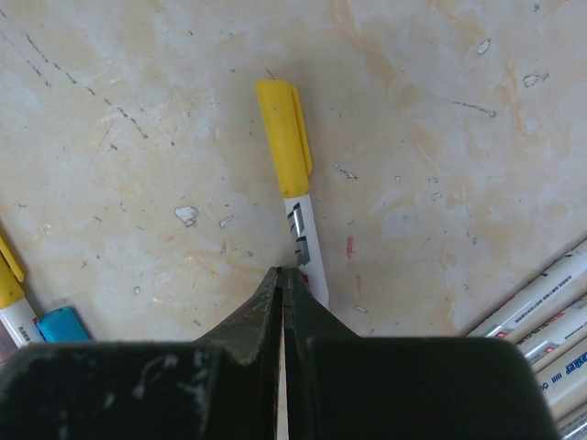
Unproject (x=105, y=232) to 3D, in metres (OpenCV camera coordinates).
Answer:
(-0.073, 0.004, 0.140)

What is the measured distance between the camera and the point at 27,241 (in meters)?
0.14

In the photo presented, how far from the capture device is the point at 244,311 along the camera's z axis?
9.5 cm

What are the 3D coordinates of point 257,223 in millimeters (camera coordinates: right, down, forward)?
(-14, 0, 145)

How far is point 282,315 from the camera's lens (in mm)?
92

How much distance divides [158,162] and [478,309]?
0.507 feet

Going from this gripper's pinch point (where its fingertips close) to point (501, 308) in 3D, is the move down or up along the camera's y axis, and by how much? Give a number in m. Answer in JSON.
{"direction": "down", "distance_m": 0.019}

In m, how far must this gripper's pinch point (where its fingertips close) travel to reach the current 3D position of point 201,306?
0.04

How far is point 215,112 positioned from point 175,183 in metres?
0.03

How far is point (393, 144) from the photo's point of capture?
0.14 metres

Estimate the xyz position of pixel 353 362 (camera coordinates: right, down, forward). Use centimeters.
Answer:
(0.6, 1.3, 3.3)

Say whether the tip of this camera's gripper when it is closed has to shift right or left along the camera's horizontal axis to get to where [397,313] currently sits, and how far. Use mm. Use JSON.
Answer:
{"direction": "right", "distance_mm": 51}

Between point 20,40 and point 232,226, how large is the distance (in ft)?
0.31

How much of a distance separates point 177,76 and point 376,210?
0.299 feet

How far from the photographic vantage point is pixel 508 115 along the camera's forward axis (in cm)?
14.2

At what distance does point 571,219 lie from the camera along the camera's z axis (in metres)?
0.16

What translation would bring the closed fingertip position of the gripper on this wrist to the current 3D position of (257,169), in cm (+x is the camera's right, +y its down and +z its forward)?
(-1.0, -4.1, -1.0)

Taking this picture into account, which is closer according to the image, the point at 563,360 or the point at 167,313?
the point at 167,313

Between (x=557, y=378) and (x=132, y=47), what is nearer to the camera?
(x=132, y=47)

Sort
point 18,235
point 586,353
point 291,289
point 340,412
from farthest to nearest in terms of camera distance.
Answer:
1. point 586,353
2. point 18,235
3. point 291,289
4. point 340,412

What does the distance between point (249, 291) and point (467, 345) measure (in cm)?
12.5

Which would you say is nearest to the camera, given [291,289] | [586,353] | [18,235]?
[291,289]

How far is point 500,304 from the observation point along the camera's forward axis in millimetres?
168

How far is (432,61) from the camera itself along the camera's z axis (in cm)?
13.3

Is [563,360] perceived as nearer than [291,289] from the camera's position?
No

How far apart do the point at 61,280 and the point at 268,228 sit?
0.282 feet

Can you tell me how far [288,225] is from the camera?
5.75 inches
